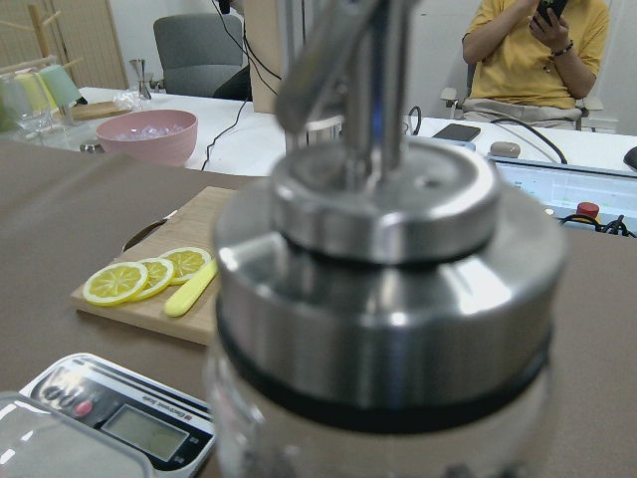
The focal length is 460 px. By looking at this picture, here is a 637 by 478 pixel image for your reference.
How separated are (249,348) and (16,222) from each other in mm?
498

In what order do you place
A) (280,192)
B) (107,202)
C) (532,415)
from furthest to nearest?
1. (107,202)
2. (532,415)
3. (280,192)

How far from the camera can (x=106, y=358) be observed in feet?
1.22

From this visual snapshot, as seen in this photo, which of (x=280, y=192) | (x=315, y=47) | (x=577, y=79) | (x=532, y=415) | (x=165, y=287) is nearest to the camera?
(x=315, y=47)

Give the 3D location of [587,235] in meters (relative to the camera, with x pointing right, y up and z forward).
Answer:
(0.296, 0.002, 0.507)

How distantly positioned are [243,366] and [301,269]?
2.20 inches

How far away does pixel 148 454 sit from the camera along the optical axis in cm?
27.7

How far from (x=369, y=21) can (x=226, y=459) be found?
0.752ft

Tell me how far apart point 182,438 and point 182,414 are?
0.02 metres

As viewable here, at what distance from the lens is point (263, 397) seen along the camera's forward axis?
215 millimetres

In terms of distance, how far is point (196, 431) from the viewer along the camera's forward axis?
0.950 ft

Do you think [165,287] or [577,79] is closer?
[165,287]

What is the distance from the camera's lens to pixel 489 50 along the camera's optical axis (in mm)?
1734

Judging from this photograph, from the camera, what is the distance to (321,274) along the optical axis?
20.8 cm

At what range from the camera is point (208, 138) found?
1.11 meters

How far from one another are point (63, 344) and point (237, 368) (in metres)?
0.24

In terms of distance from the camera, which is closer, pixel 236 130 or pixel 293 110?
pixel 293 110

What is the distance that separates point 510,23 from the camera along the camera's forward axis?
1.67 m

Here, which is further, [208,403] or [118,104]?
[118,104]

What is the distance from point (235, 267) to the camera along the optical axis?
21.8 cm

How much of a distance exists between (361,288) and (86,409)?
8.73 inches

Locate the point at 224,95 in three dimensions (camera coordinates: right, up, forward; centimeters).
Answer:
(-30.1, 45.0, 145.5)

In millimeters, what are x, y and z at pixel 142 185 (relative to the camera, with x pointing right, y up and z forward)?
(-249, 73, 649)
